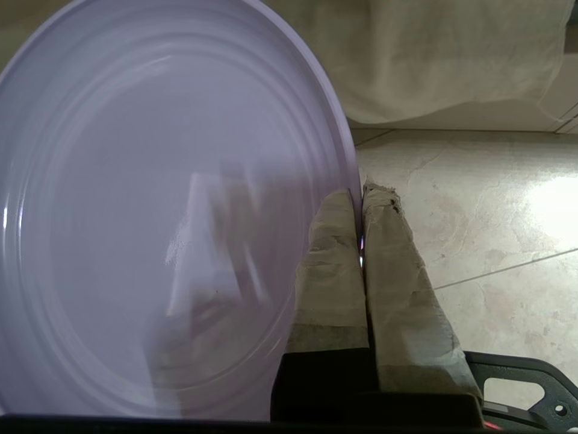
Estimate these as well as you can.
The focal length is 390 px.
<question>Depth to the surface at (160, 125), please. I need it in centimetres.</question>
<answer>about 18.2 cm</answer>
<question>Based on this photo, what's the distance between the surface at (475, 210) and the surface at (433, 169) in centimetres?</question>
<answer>about 11.0 cm</answer>
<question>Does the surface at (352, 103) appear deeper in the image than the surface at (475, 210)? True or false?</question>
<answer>false</answer>
